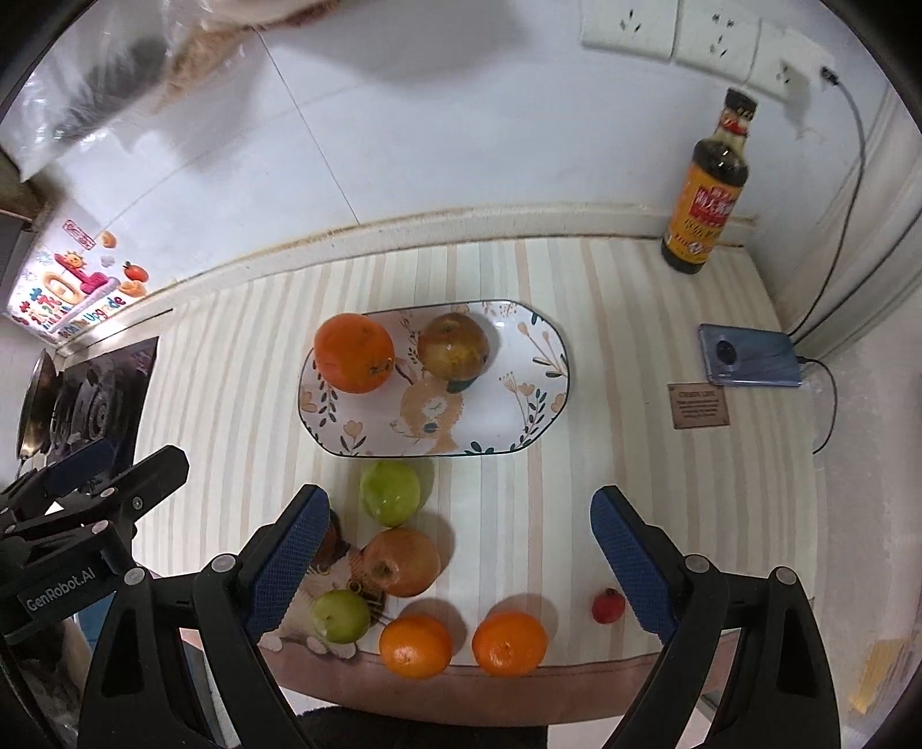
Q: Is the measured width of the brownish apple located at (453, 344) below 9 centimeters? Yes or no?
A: yes
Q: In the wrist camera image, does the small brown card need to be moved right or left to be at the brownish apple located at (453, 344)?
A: left
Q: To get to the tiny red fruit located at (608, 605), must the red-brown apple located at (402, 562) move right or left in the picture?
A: right
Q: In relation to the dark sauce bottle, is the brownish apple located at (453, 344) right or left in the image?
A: left
